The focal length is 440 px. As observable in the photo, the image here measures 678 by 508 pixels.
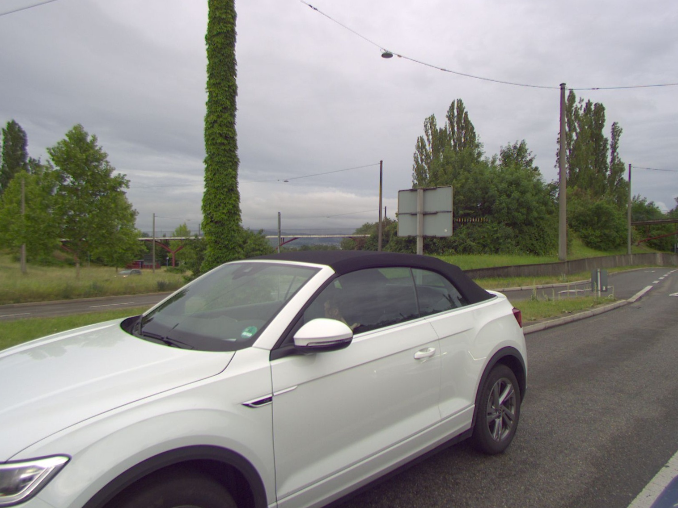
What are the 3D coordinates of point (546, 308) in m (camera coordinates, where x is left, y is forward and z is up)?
(-5.29, 11.35, -1.35)

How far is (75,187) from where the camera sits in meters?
28.9

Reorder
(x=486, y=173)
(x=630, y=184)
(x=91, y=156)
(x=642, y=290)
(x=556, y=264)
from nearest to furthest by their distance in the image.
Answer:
1. (x=642, y=290)
2. (x=556, y=264)
3. (x=91, y=156)
4. (x=486, y=173)
5. (x=630, y=184)

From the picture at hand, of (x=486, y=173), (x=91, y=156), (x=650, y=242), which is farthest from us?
(x=650, y=242)

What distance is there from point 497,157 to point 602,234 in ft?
46.6

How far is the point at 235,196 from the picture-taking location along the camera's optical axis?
568 inches

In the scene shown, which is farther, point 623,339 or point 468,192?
point 468,192

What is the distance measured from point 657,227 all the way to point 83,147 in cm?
8382

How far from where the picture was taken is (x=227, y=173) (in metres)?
14.2

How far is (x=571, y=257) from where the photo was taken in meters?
31.0

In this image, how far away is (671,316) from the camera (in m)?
11.2

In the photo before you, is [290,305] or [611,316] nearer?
[290,305]

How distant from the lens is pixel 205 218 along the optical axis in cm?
1446

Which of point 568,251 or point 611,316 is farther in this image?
point 568,251

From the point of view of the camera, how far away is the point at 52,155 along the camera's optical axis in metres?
29.1

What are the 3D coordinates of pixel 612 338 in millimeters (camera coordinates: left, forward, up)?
(-5015, 8158, -1490)

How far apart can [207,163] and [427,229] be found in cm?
734

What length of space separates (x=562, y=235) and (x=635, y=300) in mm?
13930

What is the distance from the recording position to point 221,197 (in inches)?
556

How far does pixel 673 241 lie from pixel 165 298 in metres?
91.6

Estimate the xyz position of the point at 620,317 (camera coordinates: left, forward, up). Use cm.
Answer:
(-697, 1106, -153)

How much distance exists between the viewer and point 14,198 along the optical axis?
162 feet

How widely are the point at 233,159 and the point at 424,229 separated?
658 centimetres
